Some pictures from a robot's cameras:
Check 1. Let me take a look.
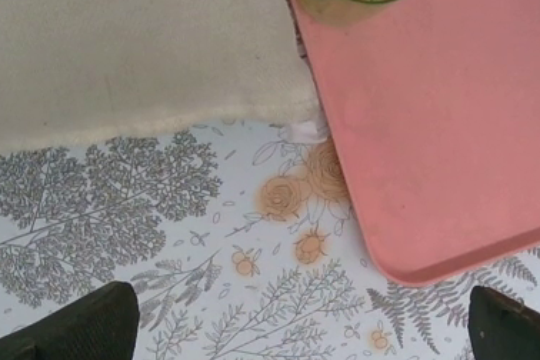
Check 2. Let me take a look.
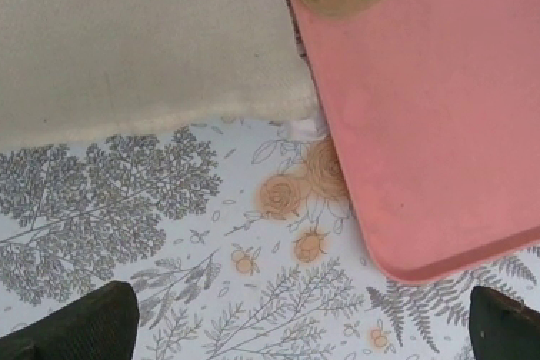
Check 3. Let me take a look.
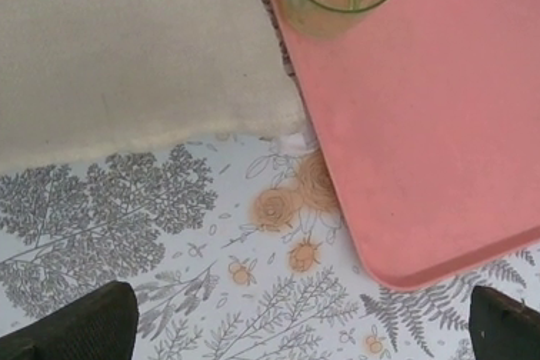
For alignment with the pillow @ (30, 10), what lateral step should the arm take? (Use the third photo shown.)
The lateral offset of the pillow @ (30, 10) from the gripper fingertips is 11.9 cm left.
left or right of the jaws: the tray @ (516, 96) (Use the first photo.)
Relative to the gripper, the tray @ (516, 96) is on the right.
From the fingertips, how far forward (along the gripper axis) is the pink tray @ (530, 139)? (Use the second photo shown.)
Along the gripper's pointing direction, the pink tray @ (530, 139) lies ahead of the fingertips by 22.4 cm.
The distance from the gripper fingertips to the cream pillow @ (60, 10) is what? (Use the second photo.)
The gap between the jaw tips and the cream pillow @ (60, 10) is about 16.9 cm.
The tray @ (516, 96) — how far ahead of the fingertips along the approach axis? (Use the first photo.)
In the gripper's forward direction, the gap from the tips to the tray @ (516, 96) measures 24.4 cm.
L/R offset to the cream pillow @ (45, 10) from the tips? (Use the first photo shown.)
In the left-right direction, the cream pillow @ (45, 10) is displaced from the claw by 10.6 cm left.
